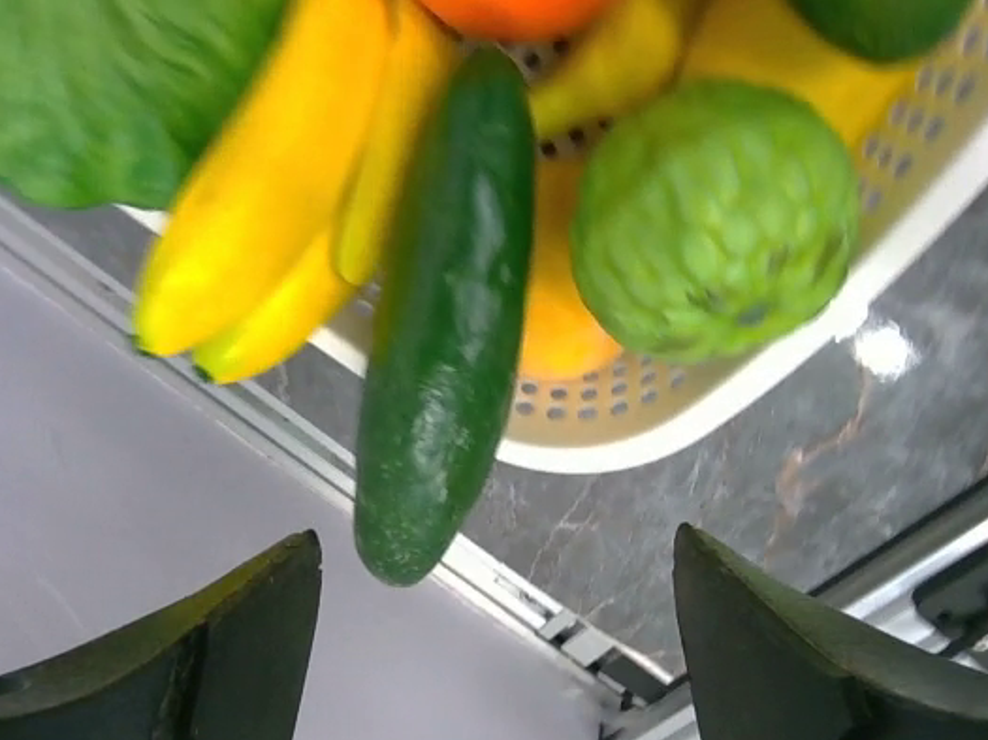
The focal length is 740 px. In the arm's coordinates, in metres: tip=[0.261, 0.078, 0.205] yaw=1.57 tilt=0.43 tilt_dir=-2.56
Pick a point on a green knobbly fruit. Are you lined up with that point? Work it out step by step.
Green knobbly fruit: at (716, 221)
Where the gripper would land: (586, 332)
Gap right in the picture ≈ 0.037 m
Gap up in the picture ≈ 0.051 m
Picture right, in the arm's axes = (cos(yaw), sin(yaw)) = (cos(1.57), sin(1.57)) = (0.001, 1.000)
Picture up, in the arm's axes = (-sin(yaw), cos(yaw)) = (-1.000, 0.001)
Move = gap right * picture right + gap up * picture up = 0.037 * (0.001, 1.000) + 0.051 * (-1.000, 0.001) = (-0.051, 0.037) m
New position = tip + move = (0.261, 0.078) + (-0.051, 0.037) = (0.210, 0.115) m
Length of the move = sqrt((-0.051)^2 + 0.037^2) = 0.063 m
Lined up (within 0.02 m)? 0.063 >= 0.02, so no
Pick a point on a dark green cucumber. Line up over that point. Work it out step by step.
Dark green cucumber: at (458, 264)
Where the gripper would land: (586, 332)
Gap right in the picture ≈ -0.032 m
Gap up in the picture ≈ 0.031 m
Picture right, in the arm's axes = (cos(yaw), sin(yaw)) = (cos(1.57), sin(1.57)) = (0.001, 1.000)
Picture up, in the arm's axes = (-sin(yaw), cos(yaw)) = (-1.000, 0.001)
Move = gap right * picture right + gap up * picture up = -0.032 * (0.001, 1.000) + 0.031 * (-1.000, 0.001) = (-0.031, -0.032) m
New position = tip + move = (0.261, 0.078) + (-0.031, -0.032) = (0.230, 0.046) m
Length of the move = sqrt((-0.031)^2 + (-0.032)^2) = 0.045 m
Lined up already (within 0.02 m)? 0.045 >= 0.02, so no
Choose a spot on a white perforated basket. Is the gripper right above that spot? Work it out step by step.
White perforated basket: at (985, 91)
Where the gripper would land: (586, 332)
Gap right in the picture ≈ 0.101 m
Gap up in the picture ≈ 0.076 m
Picture right, in the arm's axes = (cos(yaw), sin(yaw)) = (cos(1.57), sin(1.57)) = (0.001, 1.000)
Picture up, in the arm's axes = (-sin(yaw), cos(yaw)) = (-1.000, 0.001)
Move = gap right * picture right + gap up * picture up = 0.101 * (0.001, 1.000) + 0.076 * (-1.000, 0.001) = (-0.076, 0.101) m
New position = tip + move = (0.261, 0.078) + (-0.076, 0.101) = (0.185, 0.179) m
Length of the move = sqrt((-0.076)^2 + 0.101^2) = 0.126 m
Lined up (within 0.02 m)? 0.126 >= 0.02, so no
